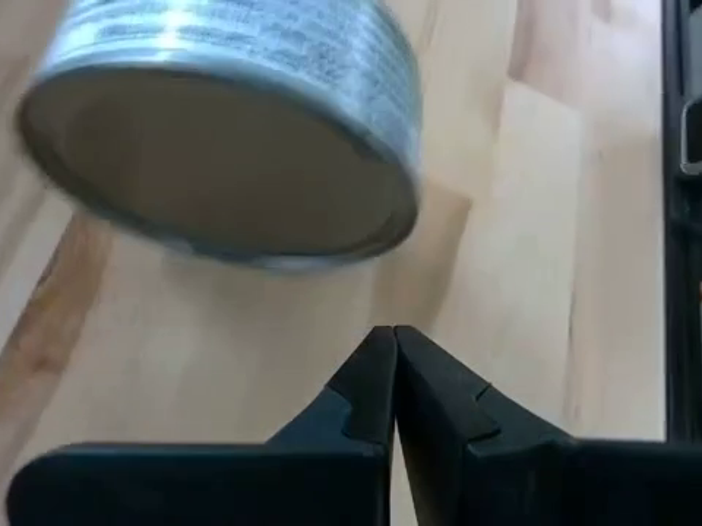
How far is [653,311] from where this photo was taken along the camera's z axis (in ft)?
0.668

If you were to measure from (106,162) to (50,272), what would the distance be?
0.051 meters

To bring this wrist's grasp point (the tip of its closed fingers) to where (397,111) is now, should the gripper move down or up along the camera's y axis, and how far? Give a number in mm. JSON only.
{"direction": "up", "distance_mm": 48}

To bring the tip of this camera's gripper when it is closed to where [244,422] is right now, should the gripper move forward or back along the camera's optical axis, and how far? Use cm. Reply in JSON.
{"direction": "forward", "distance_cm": 2.7}

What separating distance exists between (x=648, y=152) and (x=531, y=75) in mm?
73

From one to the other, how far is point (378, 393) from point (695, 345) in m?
0.199

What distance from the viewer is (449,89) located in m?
0.201

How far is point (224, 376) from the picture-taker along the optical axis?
13.9 centimetres

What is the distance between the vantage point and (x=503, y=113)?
20.8 centimetres

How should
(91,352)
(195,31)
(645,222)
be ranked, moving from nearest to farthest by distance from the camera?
(195,31) < (91,352) < (645,222)

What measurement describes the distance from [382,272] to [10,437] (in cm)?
11.5

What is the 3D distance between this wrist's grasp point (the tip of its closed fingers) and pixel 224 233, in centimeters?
5.5

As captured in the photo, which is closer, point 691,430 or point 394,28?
point 394,28

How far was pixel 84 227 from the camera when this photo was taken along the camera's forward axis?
0.137 meters

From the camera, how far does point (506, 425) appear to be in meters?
0.061

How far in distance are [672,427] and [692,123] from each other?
0.143 meters

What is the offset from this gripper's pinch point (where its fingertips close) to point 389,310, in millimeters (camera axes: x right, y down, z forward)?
(2, -4, 53)

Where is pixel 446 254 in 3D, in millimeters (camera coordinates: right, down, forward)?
(36, -3, 177)

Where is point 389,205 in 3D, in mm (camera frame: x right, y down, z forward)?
(8, -12, 101)

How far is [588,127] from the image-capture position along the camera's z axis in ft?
0.736

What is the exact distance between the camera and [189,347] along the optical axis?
13.8 cm

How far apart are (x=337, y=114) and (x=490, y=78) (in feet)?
0.527

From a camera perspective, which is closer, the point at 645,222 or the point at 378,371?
the point at 378,371

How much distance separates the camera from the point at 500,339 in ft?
0.571

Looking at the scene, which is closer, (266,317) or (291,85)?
(291,85)

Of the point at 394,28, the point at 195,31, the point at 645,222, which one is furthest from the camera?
the point at 645,222

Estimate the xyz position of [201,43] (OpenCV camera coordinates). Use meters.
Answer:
(-0.023, -0.033, 0.072)
